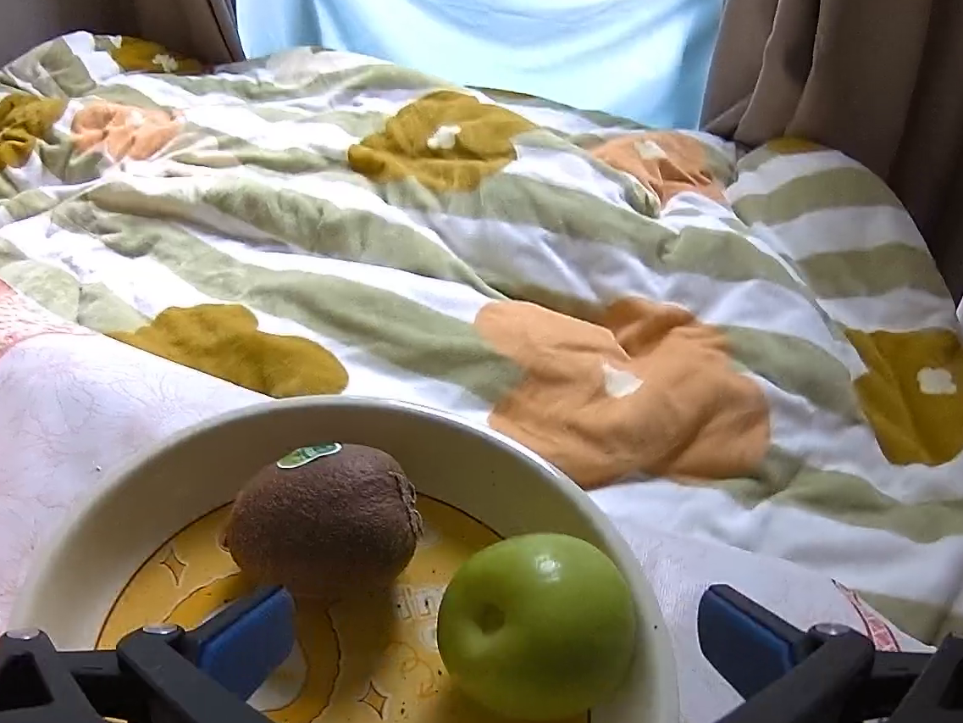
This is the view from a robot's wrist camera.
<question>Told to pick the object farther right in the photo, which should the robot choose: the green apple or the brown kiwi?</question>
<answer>the green apple</answer>
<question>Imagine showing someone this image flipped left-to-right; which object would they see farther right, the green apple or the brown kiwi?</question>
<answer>the brown kiwi</answer>
